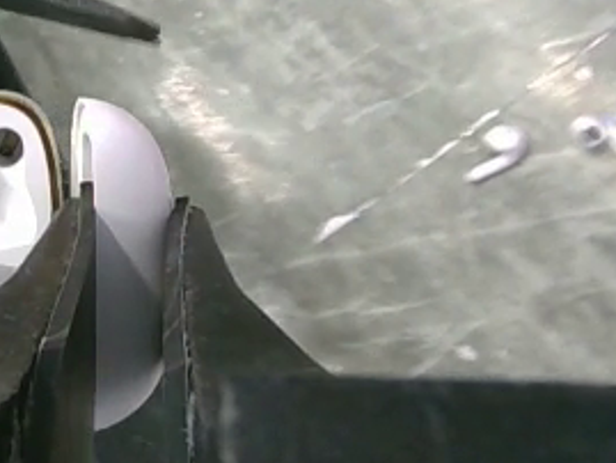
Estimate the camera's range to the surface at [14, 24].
Approx. 55.2cm

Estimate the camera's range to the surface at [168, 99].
Approx. 51.0cm

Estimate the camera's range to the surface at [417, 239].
Approx. 45.9cm

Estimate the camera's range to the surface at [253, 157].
Approx. 49.0cm

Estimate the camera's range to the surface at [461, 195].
Approx. 45.5cm

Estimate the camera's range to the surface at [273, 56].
Approx. 49.4cm

